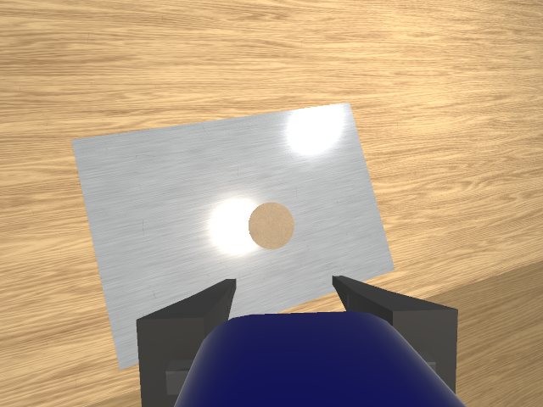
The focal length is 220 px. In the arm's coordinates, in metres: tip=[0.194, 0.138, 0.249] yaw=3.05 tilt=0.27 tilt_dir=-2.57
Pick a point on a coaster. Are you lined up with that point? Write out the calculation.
Coaster: pixel (271, 225)
Spot straight below the gripper: (242, 246)
Gap right in the picture: about 0.057 m
Gap up in the picture: about 0.037 m
Picture right, in the arm's axes = (cos(yaw), sin(yaw)) = (cos(3.05), sin(3.05)) = (-0.996, 0.091)
Picture up, in the arm's axes = (-sin(yaw), cos(yaw)) = (-0.091, -0.996)
Move = gap right * picture right + gap up * picture up = 0.057 * (-0.996, 0.091) + 0.037 * (-0.091, -0.996) = (-0.060, -0.032) m
Goal = tip + move = (0.194, 0.138) + (-0.060, -0.032) = (0.134, 0.106) m
Length of the move = sqrt((-0.060)^2 + (-0.032)^2) = 0.068 m
Lined up (within 0.02 m)? 0.068 >= 0.02, so no
